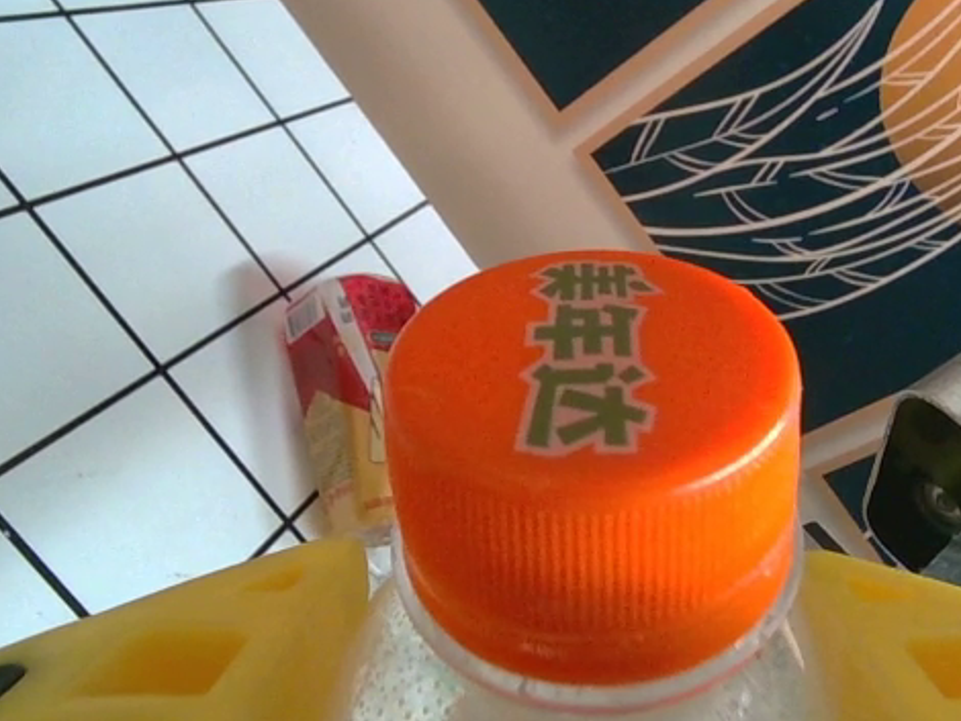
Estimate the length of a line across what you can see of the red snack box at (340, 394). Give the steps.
Actual size ≈ 12.6 cm
Edges: (325, 513), (356, 274)
Apparent size = sqrt((356 - 325)^2 + (513 - 274)^2) = 241 px
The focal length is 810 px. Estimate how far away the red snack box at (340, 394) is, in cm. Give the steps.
Depth = focal length * actual size / apparent size = 810 * 12.6 / 241 = 42.3 cm
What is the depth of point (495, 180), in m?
0.699
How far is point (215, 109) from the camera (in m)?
0.515
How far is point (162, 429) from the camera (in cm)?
38.3
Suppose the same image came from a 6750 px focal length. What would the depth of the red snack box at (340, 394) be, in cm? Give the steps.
Depth = focal length * actual size / apparent size = 6750 * 12.6 / 241 = 352.9 cm
